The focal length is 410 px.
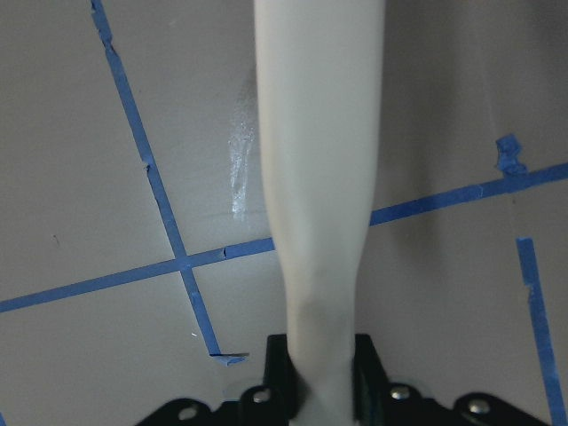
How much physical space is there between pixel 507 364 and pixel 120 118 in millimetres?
329

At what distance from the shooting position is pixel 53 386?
36.9 cm

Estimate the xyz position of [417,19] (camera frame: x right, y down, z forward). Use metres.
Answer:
(0.081, -0.120, 0.253)

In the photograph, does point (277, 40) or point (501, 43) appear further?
point (501, 43)

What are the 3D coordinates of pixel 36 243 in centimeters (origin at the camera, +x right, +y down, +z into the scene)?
(-20.6, 2.4, 33.9)

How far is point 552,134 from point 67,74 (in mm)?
333

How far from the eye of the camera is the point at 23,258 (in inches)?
13.58

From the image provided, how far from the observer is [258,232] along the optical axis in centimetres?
30.3

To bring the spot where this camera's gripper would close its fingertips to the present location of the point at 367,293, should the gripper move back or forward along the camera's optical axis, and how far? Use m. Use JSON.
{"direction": "forward", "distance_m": 0.137}

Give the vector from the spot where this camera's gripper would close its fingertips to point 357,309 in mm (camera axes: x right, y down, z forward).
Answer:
(39, 12, 141)

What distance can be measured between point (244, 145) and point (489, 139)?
16.1 cm

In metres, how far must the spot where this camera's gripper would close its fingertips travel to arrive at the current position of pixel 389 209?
0.147

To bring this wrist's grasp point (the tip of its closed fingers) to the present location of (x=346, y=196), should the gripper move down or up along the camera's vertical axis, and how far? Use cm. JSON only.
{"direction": "up", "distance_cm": 6.3}

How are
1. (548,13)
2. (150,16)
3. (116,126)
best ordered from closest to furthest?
1. (548,13)
2. (150,16)
3. (116,126)

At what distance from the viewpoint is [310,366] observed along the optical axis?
0.137 meters

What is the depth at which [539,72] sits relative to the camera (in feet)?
0.811

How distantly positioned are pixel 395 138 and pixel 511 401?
0.680ft

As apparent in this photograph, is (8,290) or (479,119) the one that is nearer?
(479,119)

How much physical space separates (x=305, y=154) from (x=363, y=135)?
0.020 metres

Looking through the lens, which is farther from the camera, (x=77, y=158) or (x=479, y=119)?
(x=77, y=158)

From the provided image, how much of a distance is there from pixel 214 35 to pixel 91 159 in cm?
13.2

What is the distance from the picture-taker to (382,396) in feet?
0.369

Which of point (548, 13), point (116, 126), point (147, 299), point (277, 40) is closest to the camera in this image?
point (277, 40)

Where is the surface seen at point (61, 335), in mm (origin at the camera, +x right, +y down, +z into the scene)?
(-194, 104, 355)

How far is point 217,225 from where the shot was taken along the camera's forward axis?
0.307 meters

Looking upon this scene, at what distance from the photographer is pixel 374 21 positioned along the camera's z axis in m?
0.126

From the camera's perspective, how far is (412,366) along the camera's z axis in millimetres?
303
